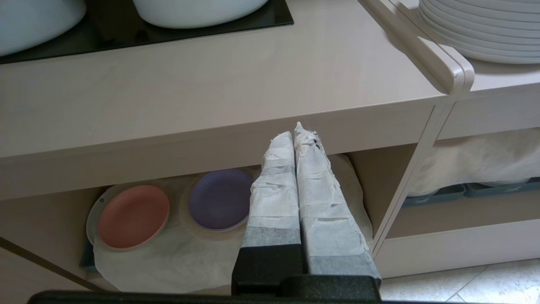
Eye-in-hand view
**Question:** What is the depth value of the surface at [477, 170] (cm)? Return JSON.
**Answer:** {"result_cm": 65.9}

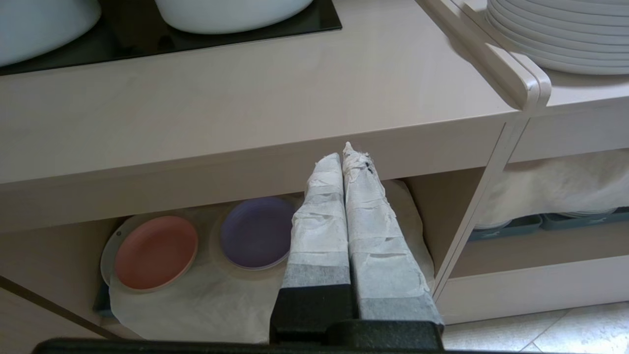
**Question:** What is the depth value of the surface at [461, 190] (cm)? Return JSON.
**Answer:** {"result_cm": 51.8}

